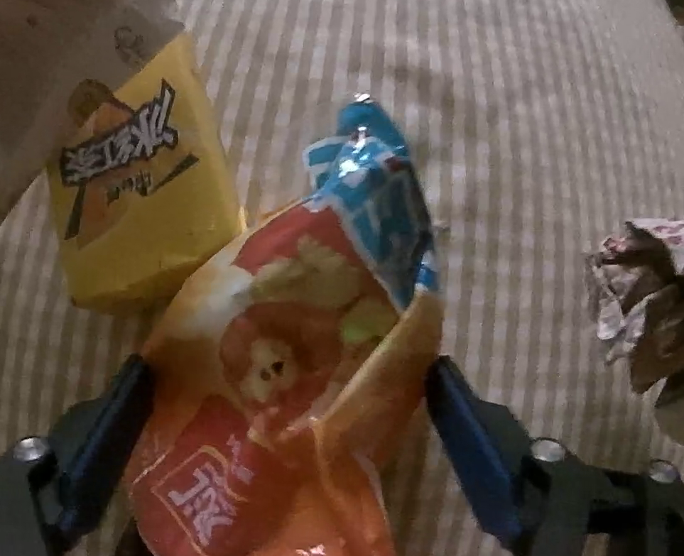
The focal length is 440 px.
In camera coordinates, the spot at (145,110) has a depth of 4.7 inches.
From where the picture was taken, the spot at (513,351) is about 6.1 inches away.
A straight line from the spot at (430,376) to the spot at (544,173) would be 4.4 inches long.
